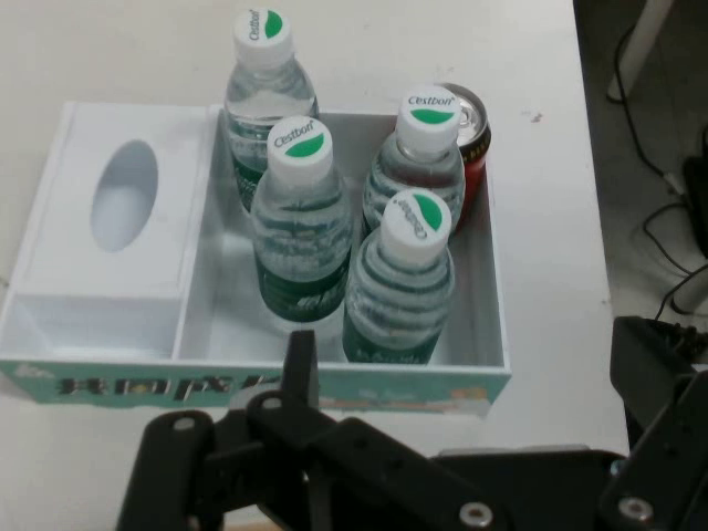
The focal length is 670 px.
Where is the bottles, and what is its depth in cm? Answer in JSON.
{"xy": [300, 221], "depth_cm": 35.1}
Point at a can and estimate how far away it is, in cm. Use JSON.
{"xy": [475, 123], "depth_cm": 42.9}
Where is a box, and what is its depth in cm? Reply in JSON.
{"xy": [112, 382], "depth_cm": 40.4}
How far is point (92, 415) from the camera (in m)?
0.440
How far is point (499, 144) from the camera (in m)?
0.574
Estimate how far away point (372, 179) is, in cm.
38.6
